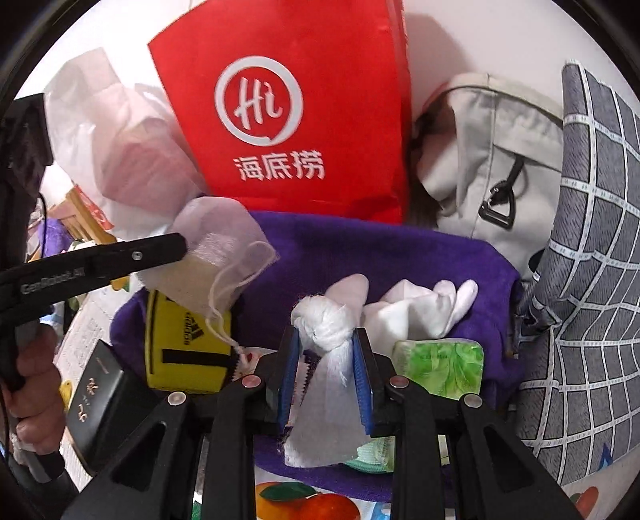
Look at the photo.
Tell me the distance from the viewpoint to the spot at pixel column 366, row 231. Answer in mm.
It's about 219 mm away.
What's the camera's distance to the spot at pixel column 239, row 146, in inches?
Approximately 8.0 in.
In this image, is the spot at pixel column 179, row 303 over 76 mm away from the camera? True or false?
True
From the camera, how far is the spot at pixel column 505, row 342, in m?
0.129 m or so.
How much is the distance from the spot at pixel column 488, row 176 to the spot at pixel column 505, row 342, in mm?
Somewhere around 131 mm.
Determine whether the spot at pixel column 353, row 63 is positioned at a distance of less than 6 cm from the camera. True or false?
False
